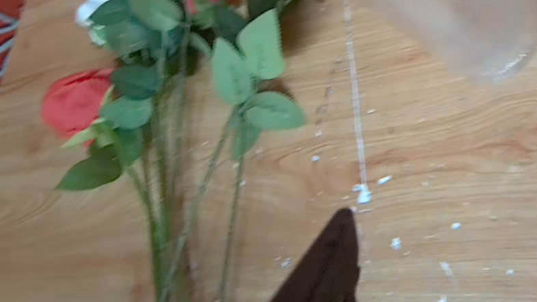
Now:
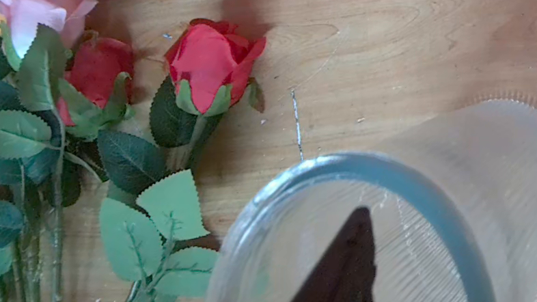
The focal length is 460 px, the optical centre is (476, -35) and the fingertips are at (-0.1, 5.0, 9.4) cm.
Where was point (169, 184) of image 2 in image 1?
[259, 24]
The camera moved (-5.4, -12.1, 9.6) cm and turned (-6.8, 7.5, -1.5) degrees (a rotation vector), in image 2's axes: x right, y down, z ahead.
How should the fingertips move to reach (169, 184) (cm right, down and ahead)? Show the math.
Same point in image 1: (259, 24)
Lens distortion: small
Without the rotation = (259, 24) rotated by (6.8, -7.5, 1.5) degrees = (181, -36)
Disparity in y = -36 − 184 = -220 px
Pixels from centre = -36 − (-35) = -1 px
Depth = (focal length × move down − pixels from centre × move ahead) ÷ disparity = (460 × (-12.1) − (-1) × 9.6) ÷ (-220) = (-5566 − (-9.6)) ÷ (-220) = -5556.4 ÷ (-220) = 25.3 cm
Right of the camera ≈ -16.9 cm
Down from the camera ≈ 11.4 cm
From the fingertips = (right, down, depth) − fingertips = (-16.9, 11.4, 25.3) − (-0.1, 5.0, 9.4) = (-16.8, 6.4, 15.9) cm
Would the fingertips close on that exact spot? no
